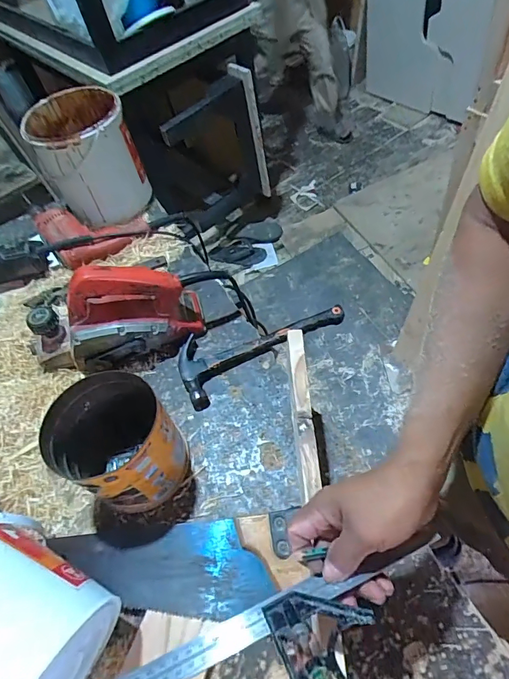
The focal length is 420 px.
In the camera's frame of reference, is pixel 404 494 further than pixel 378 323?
No

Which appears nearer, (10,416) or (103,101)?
(10,416)

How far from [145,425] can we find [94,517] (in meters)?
0.13

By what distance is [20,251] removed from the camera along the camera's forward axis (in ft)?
2.52

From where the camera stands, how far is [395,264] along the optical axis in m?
1.64

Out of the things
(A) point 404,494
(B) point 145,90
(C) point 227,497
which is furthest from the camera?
(B) point 145,90

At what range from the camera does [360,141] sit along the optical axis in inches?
84.84

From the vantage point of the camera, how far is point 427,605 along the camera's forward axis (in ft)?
1.49

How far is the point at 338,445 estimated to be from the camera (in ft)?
1.83

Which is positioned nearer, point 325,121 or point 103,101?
point 103,101

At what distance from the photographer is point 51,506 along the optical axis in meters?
0.56

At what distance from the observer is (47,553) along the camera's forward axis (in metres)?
0.43

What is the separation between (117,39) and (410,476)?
166.6 cm

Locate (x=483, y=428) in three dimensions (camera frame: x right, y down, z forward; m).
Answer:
(0.195, 0.076, 0.357)

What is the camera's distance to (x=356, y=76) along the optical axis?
216.7 cm

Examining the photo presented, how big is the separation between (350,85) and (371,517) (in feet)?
7.85

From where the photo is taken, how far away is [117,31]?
1.42 meters

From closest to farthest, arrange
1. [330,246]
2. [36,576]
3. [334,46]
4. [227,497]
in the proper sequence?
[36,576]
[227,497]
[330,246]
[334,46]

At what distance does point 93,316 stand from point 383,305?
1155mm

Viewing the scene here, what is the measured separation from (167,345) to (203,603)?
1.223ft

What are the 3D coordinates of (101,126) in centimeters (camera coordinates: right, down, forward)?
(-27.7, -38.5, 75.9)

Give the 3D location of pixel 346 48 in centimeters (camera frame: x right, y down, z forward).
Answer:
(46.6, -147.0, 211.9)

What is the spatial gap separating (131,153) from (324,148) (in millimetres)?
1589
